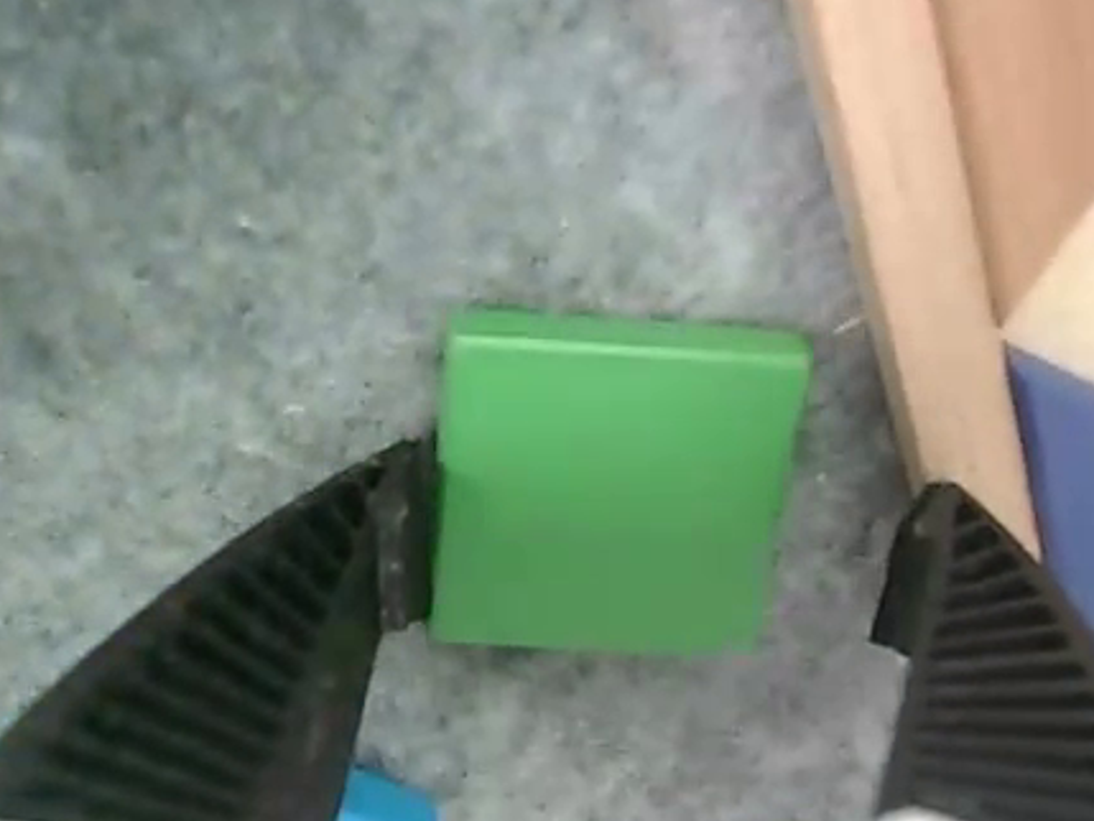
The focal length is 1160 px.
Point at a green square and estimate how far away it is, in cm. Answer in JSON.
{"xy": [615, 493], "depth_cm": 12.4}
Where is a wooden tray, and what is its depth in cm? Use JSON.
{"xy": [858, 44], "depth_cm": 10.7}
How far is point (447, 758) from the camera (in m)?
0.14
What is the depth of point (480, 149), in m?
0.12
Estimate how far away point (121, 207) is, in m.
0.12
